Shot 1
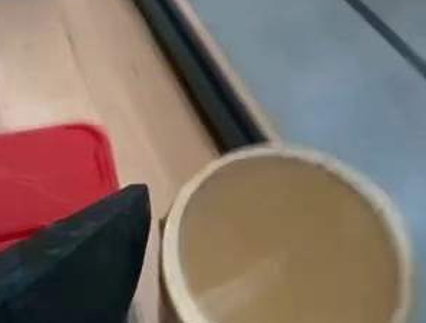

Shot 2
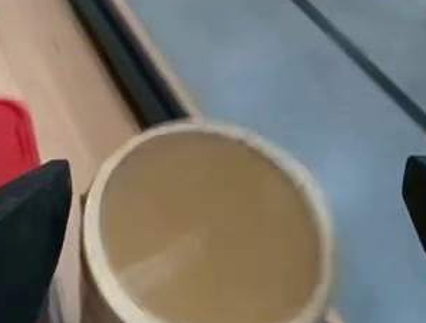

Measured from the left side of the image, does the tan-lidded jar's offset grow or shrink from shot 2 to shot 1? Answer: Grow
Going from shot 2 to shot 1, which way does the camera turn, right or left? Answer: Left
